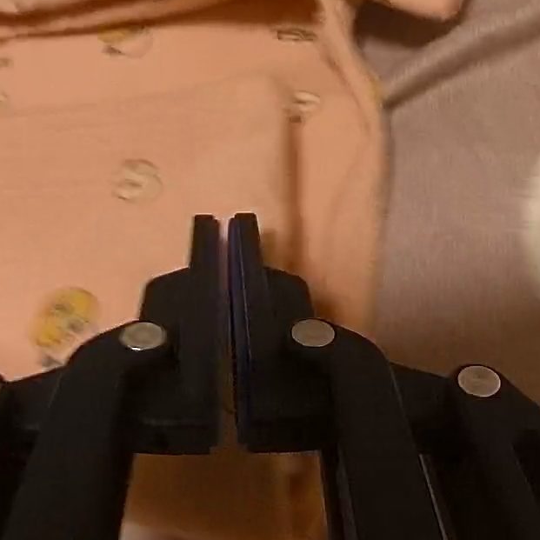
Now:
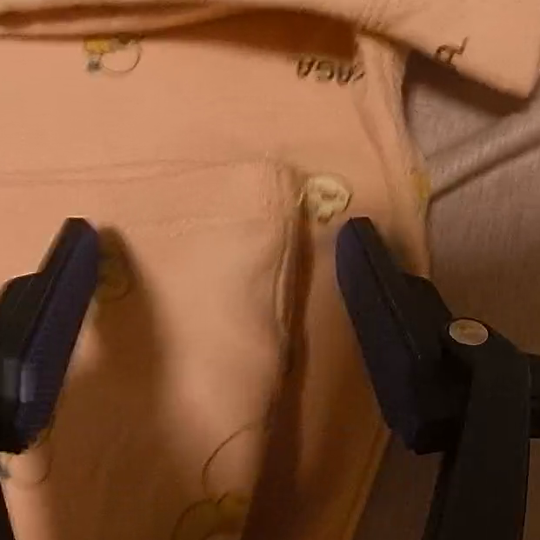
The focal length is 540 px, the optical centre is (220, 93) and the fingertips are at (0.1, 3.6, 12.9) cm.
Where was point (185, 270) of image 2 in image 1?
[203, 163]
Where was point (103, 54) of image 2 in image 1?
[118, 41]
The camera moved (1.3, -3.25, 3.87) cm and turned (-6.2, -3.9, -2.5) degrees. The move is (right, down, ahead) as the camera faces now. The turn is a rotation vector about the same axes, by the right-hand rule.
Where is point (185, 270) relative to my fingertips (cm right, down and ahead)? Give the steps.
Match in image 1: (203, 163)
Lens distortion: small
With the camera's turn undone = (203, 163) rotated by (6.2, 3.9, 2.5) degrees = (238, 104)
Parallax in y = 104 - 270 = -166 px
Pixels from centre = 104 - 93 = 11 px
Depth = (focal length * move down - pixels from centre * move ahead) / parallax = (540 * (-3.25) - 11 * 3.87) / (-166) = (-1755 - 42.57) / (-166) = -1797.57 / (-166) = 10.8 cm
Right of the camera ~ -0.7 cm
Down from the camera ~ 3.7 cm
Offset = (right, down, depth) - fingertips = (-0.7, 3.7, 10.8) - (0.1, 3.6, 12.9) = (-0.8, 0.1, -2.1) cm
Between the fingers? yes
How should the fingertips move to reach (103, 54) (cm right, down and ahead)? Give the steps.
Match in image 1: (118, 41)
Lens distortion: small
With the camera's turn undone = (118, 41) rotated by (6.2, 3.9, 2.5) degrees = (158, -22)
Parallax in y = -22 - 54 = -76 px
Pixels from centre = -22 - 93 = -115 px
Depth = (focal length * move down - pixels from centre * move ahead) / parallax = (540 * (-3.25) - (-115) * 3.87) / (-76) = (-1755 - (-445.05)) / (-76) = -1309.95 / (-76) = 17.2 cm
Right of the camera = (x - centre x) * depth / focal length = (103 - 220) * 17.2 / 540 = -3.7 cm
Down from the camera = (y - centre y) * depth / focal length = (54 - 93) * 17.2 / 540 = -1.2 cm
Offset = (right, down, depth) - fingertips = (-3.7, -1.2, 17.2) - (0.1, 3.6, 12.9) = (-3.8, -4.8, 4.3) cm
Between the fingers? no
